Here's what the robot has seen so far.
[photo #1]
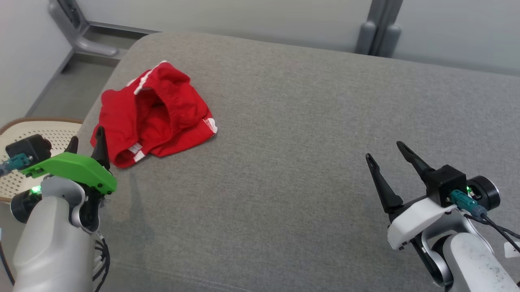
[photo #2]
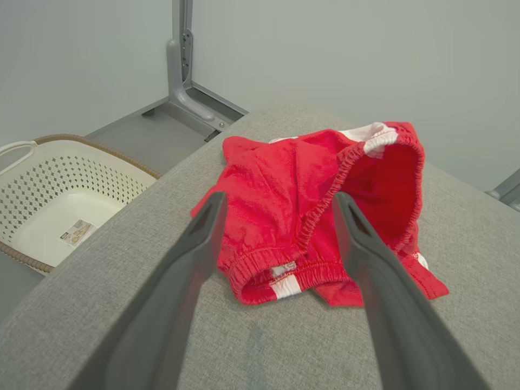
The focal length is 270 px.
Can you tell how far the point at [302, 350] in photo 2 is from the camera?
0.192 m.
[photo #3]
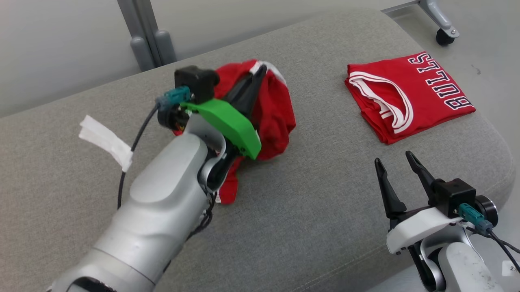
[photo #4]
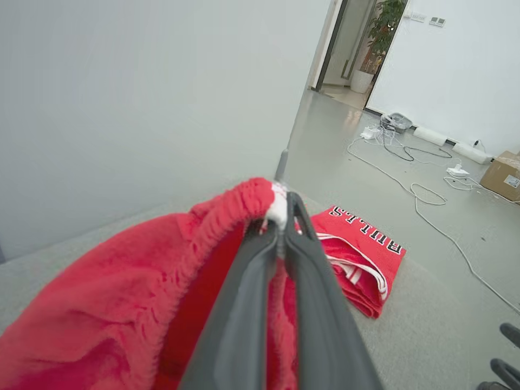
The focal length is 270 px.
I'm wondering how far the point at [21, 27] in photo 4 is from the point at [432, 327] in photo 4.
0.758 m.
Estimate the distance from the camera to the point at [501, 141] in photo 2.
0.558 m.
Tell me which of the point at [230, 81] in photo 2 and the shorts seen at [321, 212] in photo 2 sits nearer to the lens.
The shorts seen at [321, 212] in photo 2.
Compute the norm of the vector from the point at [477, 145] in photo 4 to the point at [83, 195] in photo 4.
3.979 m.
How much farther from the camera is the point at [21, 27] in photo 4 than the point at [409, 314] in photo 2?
0.328 m.
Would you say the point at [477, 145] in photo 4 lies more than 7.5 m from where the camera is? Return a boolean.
False
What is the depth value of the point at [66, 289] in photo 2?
0.201 m.
